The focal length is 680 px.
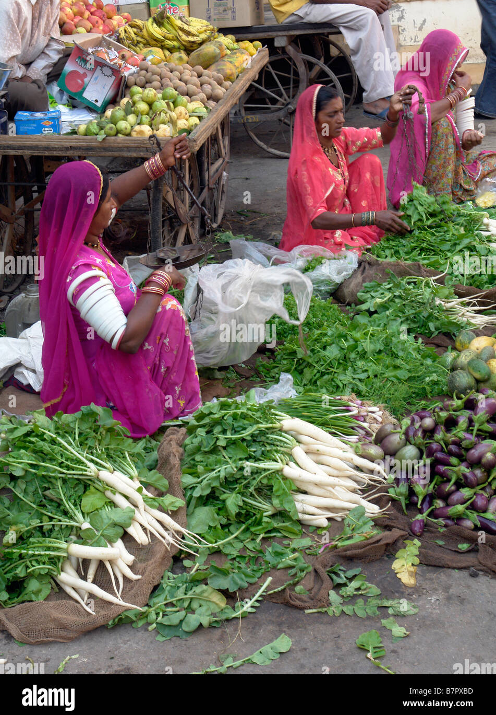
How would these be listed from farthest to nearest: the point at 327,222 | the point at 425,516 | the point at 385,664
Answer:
the point at 327,222 > the point at 425,516 > the point at 385,664

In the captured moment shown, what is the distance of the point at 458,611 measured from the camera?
89.6 inches

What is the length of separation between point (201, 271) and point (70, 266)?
98 centimetres

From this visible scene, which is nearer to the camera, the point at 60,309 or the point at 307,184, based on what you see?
the point at 60,309

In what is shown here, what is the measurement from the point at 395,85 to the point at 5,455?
4.19 metres

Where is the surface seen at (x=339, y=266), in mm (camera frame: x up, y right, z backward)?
(575, 578, -4298)

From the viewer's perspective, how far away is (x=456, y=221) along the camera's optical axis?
4615 mm

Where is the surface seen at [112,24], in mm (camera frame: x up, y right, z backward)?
(2945, -1202, -6018)

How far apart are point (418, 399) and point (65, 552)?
1789mm

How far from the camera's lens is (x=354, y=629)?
2234mm

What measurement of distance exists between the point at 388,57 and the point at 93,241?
562 centimetres

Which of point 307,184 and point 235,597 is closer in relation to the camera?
point 235,597

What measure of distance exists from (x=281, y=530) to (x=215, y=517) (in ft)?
0.86

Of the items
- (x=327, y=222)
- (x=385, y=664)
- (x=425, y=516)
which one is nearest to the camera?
(x=385, y=664)

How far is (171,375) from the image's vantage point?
3.10m

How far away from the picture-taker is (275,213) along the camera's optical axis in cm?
613

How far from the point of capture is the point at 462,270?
4174mm

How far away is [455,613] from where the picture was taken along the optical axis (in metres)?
2.27

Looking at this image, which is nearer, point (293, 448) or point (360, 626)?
point (360, 626)

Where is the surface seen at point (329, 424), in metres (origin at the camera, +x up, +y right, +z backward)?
(-0.30, 0.36, -3.00)

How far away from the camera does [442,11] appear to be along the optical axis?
872 centimetres

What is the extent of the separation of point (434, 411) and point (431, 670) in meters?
1.20

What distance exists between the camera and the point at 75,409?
3.03 metres
